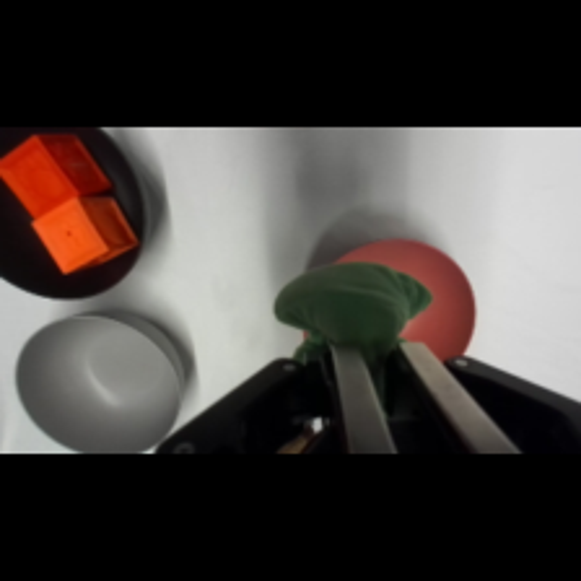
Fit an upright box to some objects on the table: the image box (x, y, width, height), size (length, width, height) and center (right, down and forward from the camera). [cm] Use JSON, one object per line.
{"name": "gray bowl", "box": [16, 314, 168, 140], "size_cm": [17.5, 16.4, 5.4], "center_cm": [-20.7, 10.5, 36.3]}

